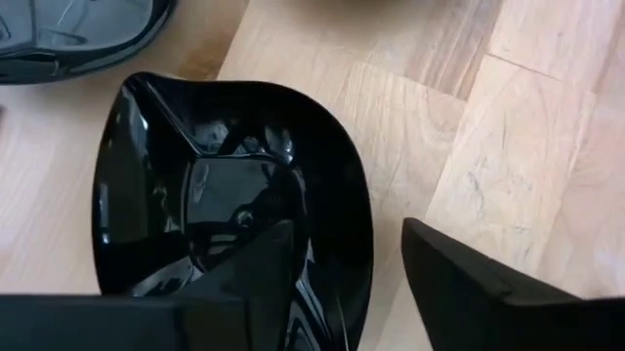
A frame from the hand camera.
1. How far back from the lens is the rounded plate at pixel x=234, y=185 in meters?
That's 0.111 m.
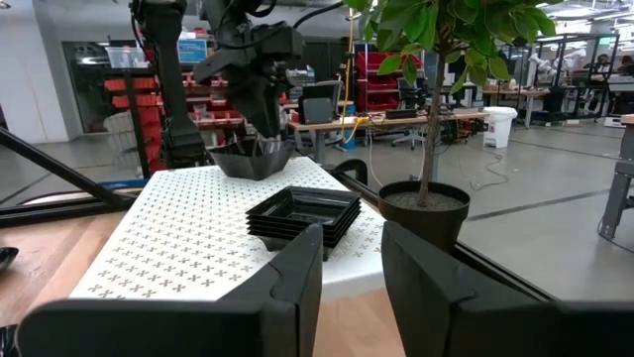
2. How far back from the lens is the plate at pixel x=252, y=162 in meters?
That's 0.369 m.
